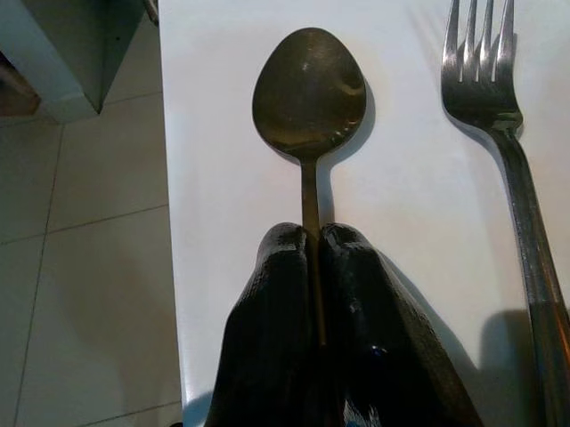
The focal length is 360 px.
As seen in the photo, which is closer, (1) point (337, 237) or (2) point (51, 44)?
(1) point (337, 237)

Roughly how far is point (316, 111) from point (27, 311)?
0.97m

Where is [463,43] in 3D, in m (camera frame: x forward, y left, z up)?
(0.135, -0.067, 0.063)

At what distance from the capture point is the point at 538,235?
0.324 ft

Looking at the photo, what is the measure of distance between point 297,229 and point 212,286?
0.03 m

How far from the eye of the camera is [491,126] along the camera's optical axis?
118 mm

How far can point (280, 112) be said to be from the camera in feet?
0.43

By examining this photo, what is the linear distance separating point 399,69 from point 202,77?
8.1cm

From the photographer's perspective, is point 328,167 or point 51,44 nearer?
point 328,167

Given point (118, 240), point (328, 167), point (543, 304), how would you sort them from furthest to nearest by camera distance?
point (118, 240) → point (328, 167) → point (543, 304)

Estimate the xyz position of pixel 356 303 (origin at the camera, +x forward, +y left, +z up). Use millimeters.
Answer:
(65, -13, -17)

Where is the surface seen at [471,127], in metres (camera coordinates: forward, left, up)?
(0.121, -0.063, 0.028)

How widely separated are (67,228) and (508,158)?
102.3cm

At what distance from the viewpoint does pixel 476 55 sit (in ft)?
0.43

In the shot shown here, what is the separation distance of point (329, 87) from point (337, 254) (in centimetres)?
7.4

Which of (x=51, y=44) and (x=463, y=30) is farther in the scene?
(x=51, y=44)

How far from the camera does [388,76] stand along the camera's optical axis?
13.9 centimetres

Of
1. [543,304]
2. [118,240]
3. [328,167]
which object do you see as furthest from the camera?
[118,240]

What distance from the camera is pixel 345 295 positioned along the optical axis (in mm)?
68

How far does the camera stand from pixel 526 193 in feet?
0.34

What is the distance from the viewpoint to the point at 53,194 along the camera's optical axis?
3.183 ft

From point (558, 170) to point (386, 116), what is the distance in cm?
5.6

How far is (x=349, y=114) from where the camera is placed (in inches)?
5.07
